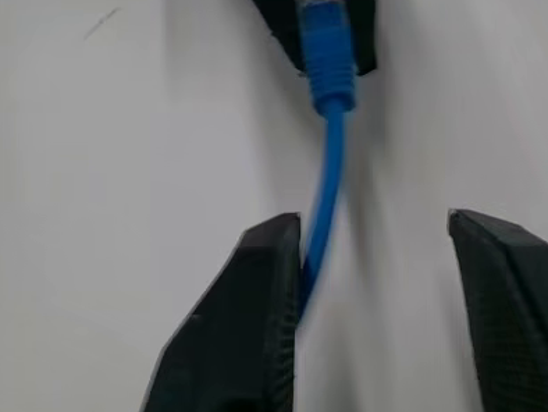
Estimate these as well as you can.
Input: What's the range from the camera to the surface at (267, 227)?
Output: The surface at (267, 227) sits about 8.9 cm away.
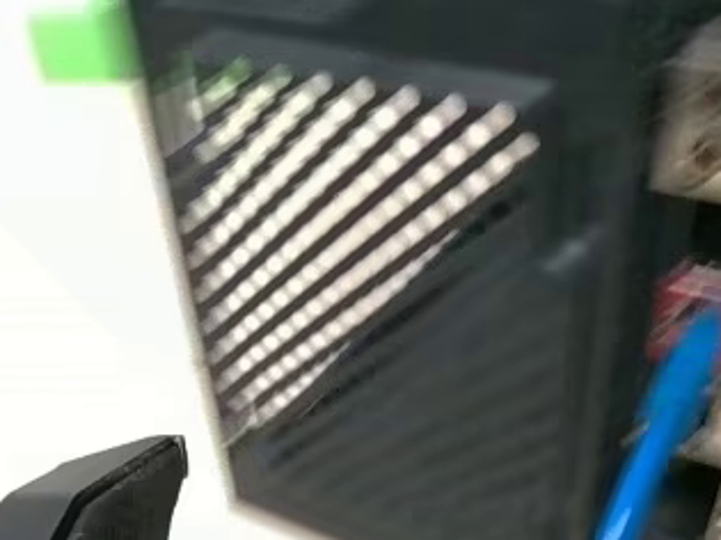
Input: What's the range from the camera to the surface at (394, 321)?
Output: The surface at (394, 321) sits about 21.6 cm away.
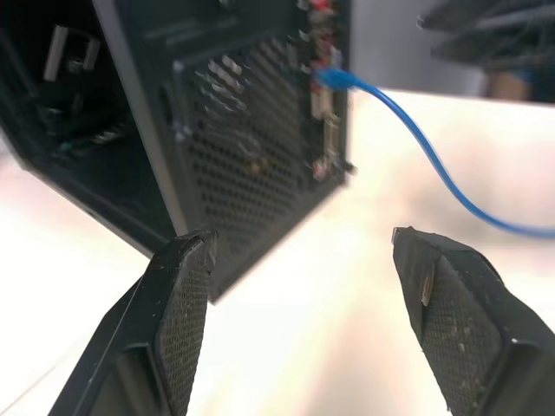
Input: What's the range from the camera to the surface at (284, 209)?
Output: The surface at (284, 209) sits about 28.4 cm away.
